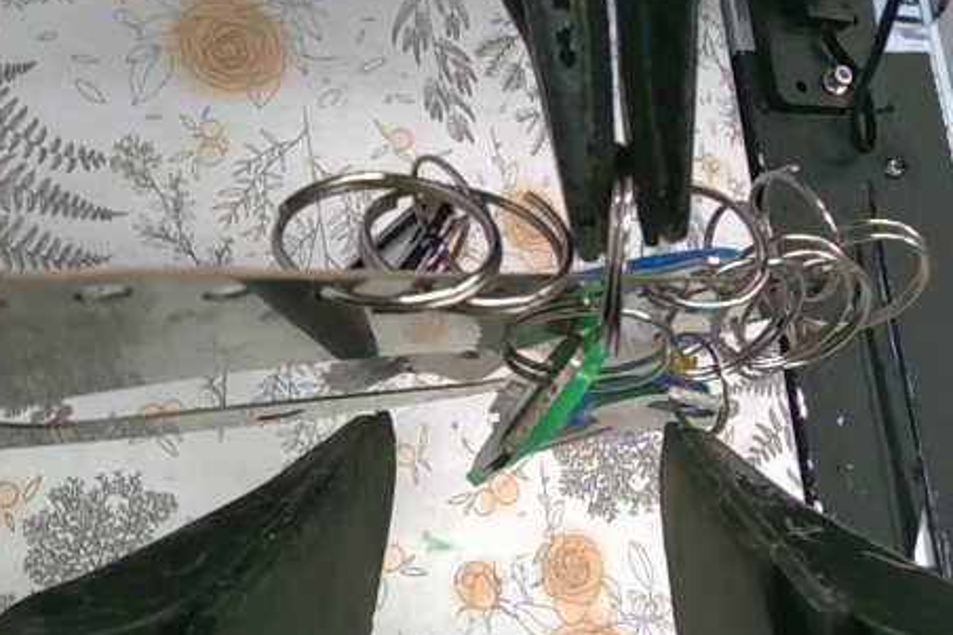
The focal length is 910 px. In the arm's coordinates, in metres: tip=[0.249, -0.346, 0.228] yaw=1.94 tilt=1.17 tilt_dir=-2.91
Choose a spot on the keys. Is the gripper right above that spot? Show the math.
Keys: pixel (570, 391)
Spot straight below the gripper: (524, 448)
Offset right in the picture: about -0.002 m
Offset up in the picture: about 0.003 m
Picture right, in the arm's axes = (cos(yaw), sin(yaw)) = (cos(1.94), sin(1.94)) = (-0.361, 0.933)
Picture up, in the arm's axes = (-sin(yaw), cos(yaw)) = (-0.933, -0.361)
Move = offset right * picture right + offset up * picture up = -0.002 * (-0.361, 0.933) + 0.003 * (-0.933, -0.361) = (-0.002, -0.003) m
New position = tip + move = (0.249, -0.346) + (-0.002, -0.003) = (0.247, -0.349) m
Length of the move = sqrt((-0.002)^2 + (-0.003)^2) = 0.004 m
Lined up (within 0.02 m)? 0.004 < 0.02, so yes
